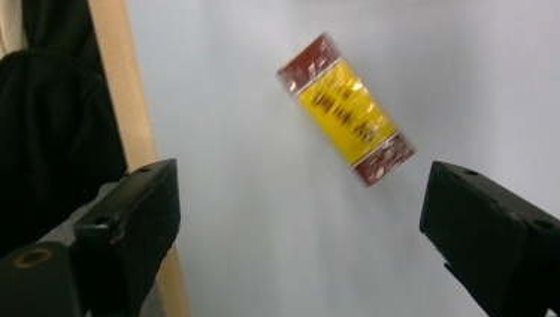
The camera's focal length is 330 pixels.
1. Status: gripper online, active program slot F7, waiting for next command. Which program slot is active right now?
F7
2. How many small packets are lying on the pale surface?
One
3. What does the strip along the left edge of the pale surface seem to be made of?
Wood
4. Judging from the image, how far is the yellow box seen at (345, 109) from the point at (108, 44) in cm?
around 22 centimeters
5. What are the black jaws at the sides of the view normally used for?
They are used for gripping and picking up objects.
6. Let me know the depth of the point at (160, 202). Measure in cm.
around 8 centimeters
